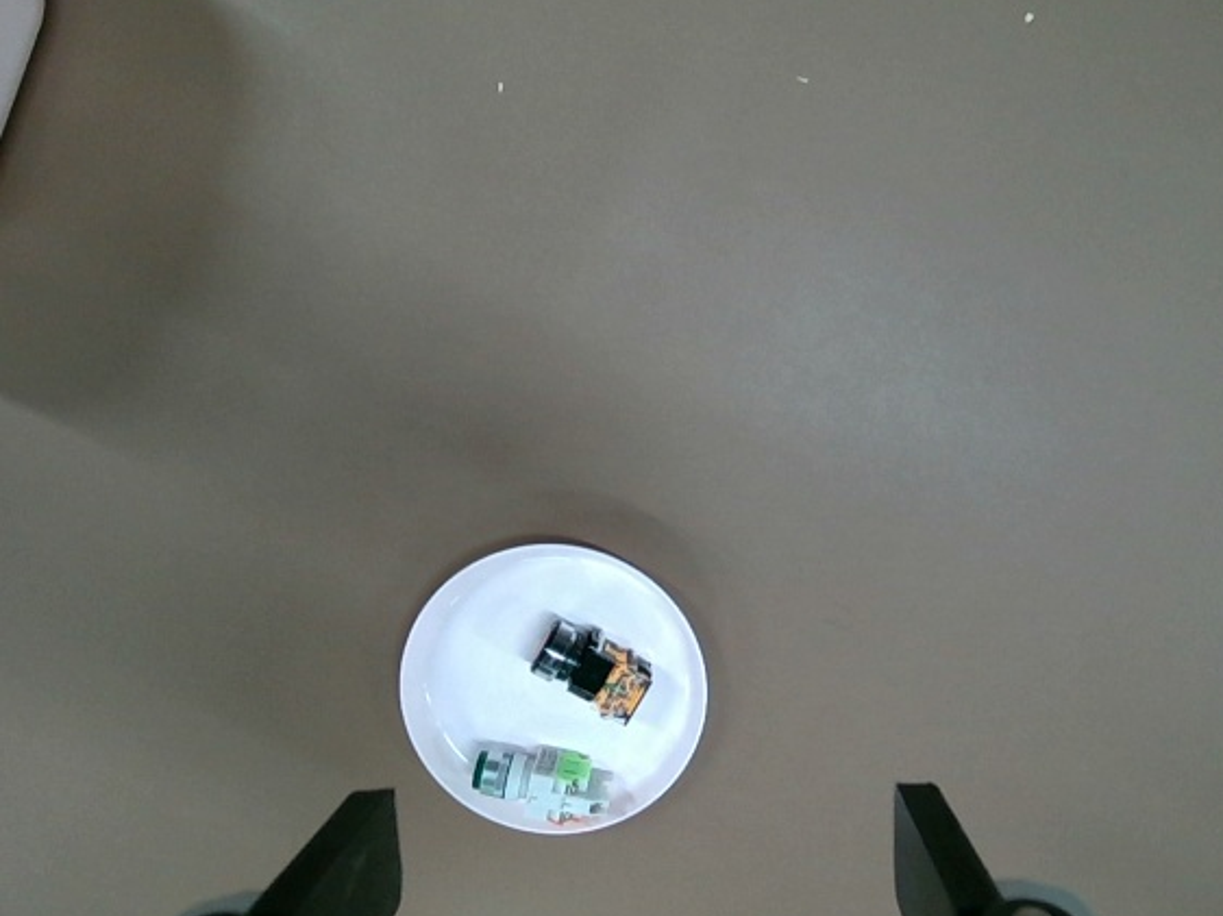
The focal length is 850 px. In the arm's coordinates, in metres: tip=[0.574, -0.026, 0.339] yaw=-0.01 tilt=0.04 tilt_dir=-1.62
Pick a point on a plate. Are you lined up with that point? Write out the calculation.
Plate: at (468, 645)
Spot straight below the gripper: (678, 506)
Gap right in the picture ~ -0.126 m
Gap up in the picture ~ -0.081 m
Picture right, in the arm's axes = (cos(yaw), sin(yaw)) = (cos(-0.01), sin(-0.01)) = (1.000, -0.010)
Picture up, in the arm's axes = (-sin(yaw), cos(yaw)) = (0.010, 1.000)
Move = gap right * picture right + gap up * picture up = -0.126 * (1.000, -0.010) + (-0.081) * (0.010, 1.000) = (-0.127, -0.080) m
Target = tip + move = (0.574, -0.026) + (-0.127, -0.080) = (0.447, -0.106) m
Distance to move = sqrt((-0.127)**2 + (-0.080)**2) = 0.150 m
Lined up (within 0.02 m)? 0.150 >= 0.02, so no
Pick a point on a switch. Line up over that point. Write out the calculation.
Switch: at (595, 666)
Spot straight below the gripper: (678, 506)
Gap right in the picture ~ -0.048 m
Gap up in the picture ~ -0.087 m
Picture right, in the arm's axes = (cos(yaw), sin(yaw)) = (cos(-0.01), sin(-0.01)) = (1.000, -0.010)
Picture up, in the arm's axes = (-sin(yaw), cos(yaw)) = (0.010, 1.000)
Move = gap right * picture right + gap up * picture up = -0.048 * (1.000, -0.010) + (-0.087) * (0.010, 1.000) = (-0.049, -0.087) m
Target = tip + move = (0.574, -0.026) + (-0.049, -0.087) = (0.525, -0.113) m
Distance to move = sqrt((-0.049)**2 + (-0.087)**2) = 0.100 m
Lined up already (within 0.02 m)? 0.100 >= 0.02, so no
